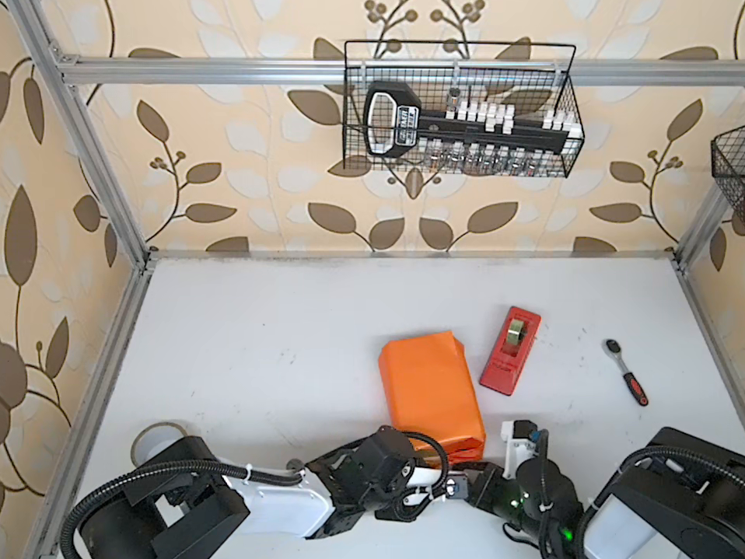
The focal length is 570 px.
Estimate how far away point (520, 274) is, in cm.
121.2
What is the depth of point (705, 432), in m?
0.961
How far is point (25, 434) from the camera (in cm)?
88.7
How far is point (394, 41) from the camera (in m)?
0.912
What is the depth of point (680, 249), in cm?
123.8
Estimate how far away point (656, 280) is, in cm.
120.4
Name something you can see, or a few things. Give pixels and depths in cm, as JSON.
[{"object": "socket set black rail", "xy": [473, 135], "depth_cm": 85.5}, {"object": "ratchet wrench red handle", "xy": [612, 346], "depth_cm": 106.0}]
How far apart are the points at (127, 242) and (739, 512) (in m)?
1.152
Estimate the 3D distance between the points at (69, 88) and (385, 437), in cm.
78.1
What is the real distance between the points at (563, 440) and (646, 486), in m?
0.442
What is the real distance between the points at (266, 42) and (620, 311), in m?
0.819
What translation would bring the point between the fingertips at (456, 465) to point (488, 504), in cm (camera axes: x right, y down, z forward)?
3.3, 3.1, -9.4
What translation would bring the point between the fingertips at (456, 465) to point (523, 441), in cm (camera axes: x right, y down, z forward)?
8.6, -5.7, -8.1
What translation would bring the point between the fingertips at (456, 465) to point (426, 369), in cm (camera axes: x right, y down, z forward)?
-4.4, -14.8, 5.7
